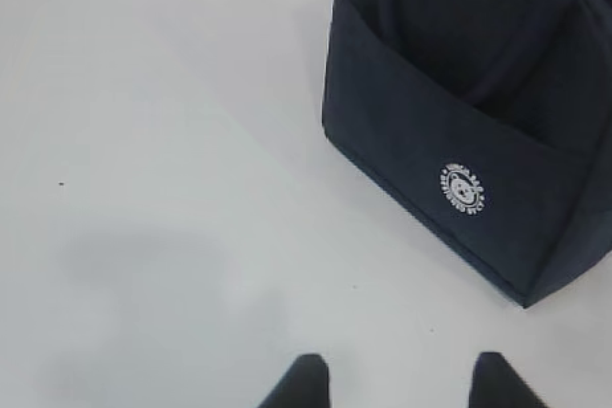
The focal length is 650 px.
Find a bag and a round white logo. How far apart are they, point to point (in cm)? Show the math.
Bag: at (521, 77), depth ≈ 32.3 cm
Round white logo: at (461, 187), depth ≈ 38.3 cm
Difference across the image ≈ 5.5 cm
Depth difference = 38.3 − 32.3 = 6.0 cm
Straight-line distance = √(difference across the image² + depth difference²) = √(5.5² + 6.0²) = 8.1 cm
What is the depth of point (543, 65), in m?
0.314
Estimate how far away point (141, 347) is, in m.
0.376
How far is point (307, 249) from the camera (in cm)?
42.6
